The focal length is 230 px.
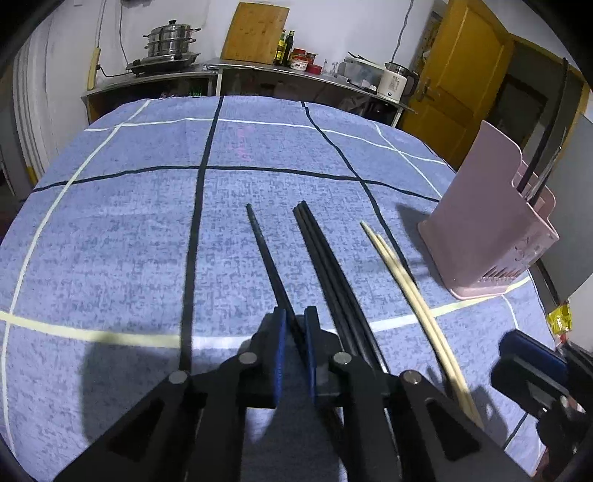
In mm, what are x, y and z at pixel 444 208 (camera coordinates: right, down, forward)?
(148, -45, 184)

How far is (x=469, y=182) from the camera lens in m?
0.150

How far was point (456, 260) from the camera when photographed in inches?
6.63

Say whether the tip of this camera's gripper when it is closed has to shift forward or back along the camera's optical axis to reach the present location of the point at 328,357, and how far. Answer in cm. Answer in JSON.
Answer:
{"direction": "back", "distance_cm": 5.0}

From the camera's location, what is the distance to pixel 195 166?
0.638ft

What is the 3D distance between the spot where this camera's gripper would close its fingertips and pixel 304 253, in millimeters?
47

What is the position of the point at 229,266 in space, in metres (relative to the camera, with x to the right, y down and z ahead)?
(-0.040, 0.007, 0.139)

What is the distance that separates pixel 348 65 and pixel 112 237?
1.568m

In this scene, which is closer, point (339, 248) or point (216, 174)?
point (339, 248)

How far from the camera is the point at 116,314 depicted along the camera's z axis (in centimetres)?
9.9

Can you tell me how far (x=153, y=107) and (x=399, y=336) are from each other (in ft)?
1.591

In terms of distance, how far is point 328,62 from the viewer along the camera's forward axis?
3.472ft

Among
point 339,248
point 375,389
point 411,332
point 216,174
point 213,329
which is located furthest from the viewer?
point 216,174

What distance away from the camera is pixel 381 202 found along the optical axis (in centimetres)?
22.2

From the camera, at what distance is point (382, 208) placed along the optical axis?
0.217m

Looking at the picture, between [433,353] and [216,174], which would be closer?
[433,353]

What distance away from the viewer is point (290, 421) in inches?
3.60

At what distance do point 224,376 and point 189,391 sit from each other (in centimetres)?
1.4

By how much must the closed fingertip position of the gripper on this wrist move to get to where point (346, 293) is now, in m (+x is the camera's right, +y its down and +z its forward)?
(0.035, -0.009, 0.014)

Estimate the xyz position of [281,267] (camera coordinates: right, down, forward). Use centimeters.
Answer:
(-0.8, 0.8, 14.8)

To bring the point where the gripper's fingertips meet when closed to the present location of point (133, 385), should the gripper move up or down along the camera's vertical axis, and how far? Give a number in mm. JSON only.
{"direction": "down", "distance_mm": 32}

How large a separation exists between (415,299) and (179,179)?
0.220 metres

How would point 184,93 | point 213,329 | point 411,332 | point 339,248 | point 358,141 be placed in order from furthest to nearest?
point 184,93 → point 358,141 → point 339,248 → point 411,332 → point 213,329

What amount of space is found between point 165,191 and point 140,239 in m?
0.053

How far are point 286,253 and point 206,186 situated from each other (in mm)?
94

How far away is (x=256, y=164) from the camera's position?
8.50 inches

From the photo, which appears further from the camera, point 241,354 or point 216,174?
point 216,174
